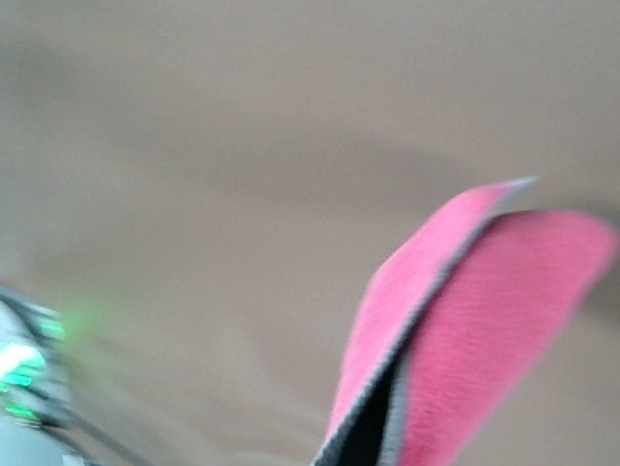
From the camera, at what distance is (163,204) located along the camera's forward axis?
27.29 inches

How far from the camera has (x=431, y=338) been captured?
0.643 ft

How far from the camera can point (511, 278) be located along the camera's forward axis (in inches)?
8.60

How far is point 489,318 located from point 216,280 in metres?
0.521

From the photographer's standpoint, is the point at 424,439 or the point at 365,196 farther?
the point at 365,196

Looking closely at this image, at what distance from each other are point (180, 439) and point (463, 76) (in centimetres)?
61.2

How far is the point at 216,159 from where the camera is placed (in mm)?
636

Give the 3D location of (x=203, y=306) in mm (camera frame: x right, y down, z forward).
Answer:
(-122, 85, 723)

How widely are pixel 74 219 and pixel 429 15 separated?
489mm

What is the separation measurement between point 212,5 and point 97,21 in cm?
13.9

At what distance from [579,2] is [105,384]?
745 millimetres

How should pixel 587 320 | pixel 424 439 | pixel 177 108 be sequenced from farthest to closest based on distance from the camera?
pixel 177 108, pixel 587 320, pixel 424 439

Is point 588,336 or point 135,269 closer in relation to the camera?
point 588,336

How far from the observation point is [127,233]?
2.414ft

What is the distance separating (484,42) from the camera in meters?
0.475

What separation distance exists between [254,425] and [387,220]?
34.3 cm

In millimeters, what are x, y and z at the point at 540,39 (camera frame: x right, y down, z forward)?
(169, -141, 455)

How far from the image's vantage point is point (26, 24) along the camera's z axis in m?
0.686

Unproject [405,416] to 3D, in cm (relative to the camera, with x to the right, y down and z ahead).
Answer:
(2.8, 5.4, 17.7)

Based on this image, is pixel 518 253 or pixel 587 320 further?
pixel 587 320

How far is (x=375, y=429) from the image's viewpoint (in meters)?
0.176

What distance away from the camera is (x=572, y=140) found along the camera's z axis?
468 millimetres

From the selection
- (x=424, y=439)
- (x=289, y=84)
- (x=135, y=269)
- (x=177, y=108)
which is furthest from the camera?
(x=135, y=269)
